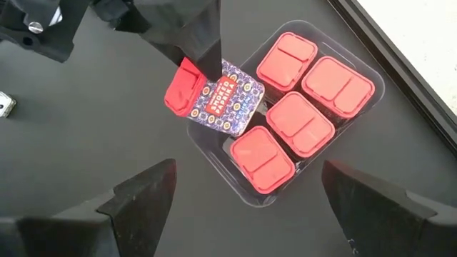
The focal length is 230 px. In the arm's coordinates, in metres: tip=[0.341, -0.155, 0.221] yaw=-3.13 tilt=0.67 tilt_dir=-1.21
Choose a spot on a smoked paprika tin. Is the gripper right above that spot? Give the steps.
Smoked paprika tin: pixel (218, 103)
Spot straight below the gripper: (275, 180)
Error right in the image ≈ -0.045 m
Error up in the image ≈ 0.069 m
Image right, in the arm's axes = (cos(yaw), sin(yaw)) = (cos(-3.13), sin(-3.13)) = (-1.000, -0.012)
Image up, in the arm's axes = (-sin(yaw), cos(yaw)) = (0.012, -1.000)
Move = error right · image right + error up · image up = -0.045 · (-1.000, -0.012) + 0.069 · (0.012, -1.000) = (0.046, -0.068) m
Goal = tip + move = (0.341, -0.155) + (0.046, -0.068) = (0.387, -0.223) m
Length of the move = √(0.046² + (-0.068)²) = 0.082 m
Lined up (within 0.02 m)? 0.082 ≥ 0.02, so no
